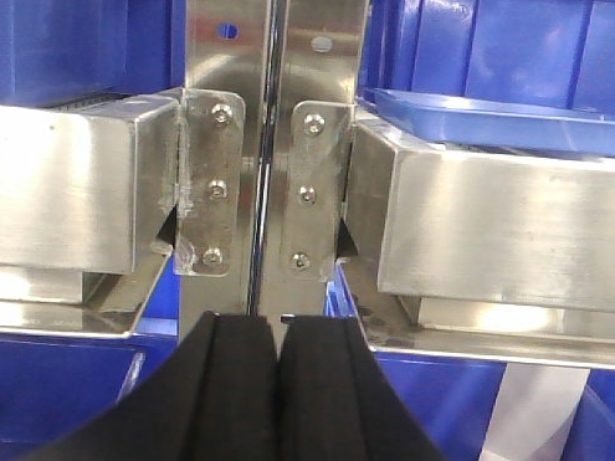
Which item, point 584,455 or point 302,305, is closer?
point 302,305

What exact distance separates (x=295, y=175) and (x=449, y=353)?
140 mm

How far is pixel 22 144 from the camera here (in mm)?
235

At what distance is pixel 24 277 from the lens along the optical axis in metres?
0.274

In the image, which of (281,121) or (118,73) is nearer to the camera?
(281,121)

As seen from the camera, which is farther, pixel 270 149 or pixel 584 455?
pixel 584 455

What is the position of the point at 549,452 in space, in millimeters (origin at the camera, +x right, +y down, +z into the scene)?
(342, 316, 913)

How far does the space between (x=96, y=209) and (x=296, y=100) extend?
0.164 meters

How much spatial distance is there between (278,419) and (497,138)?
382mm

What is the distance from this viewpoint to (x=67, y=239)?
24.7cm

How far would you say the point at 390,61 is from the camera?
757mm

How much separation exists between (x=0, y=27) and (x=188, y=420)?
36.0cm

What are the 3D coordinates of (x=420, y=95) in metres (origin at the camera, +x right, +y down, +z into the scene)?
(0.086, -0.104, 0.480)

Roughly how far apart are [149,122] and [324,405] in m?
0.201

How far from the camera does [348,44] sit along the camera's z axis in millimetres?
367

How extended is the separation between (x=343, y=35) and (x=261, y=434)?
319mm

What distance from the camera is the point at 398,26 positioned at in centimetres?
74.3

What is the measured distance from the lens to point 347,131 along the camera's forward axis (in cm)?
37.7

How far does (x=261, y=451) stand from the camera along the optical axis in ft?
0.251

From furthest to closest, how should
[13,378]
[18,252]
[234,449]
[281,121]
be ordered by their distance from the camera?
[13,378] > [281,121] > [18,252] > [234,449]

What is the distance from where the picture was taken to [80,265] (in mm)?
250

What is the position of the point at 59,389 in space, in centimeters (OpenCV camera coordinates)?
(-35.0, 22.5, 85.8)

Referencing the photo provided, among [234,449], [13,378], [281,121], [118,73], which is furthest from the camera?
[13,378]
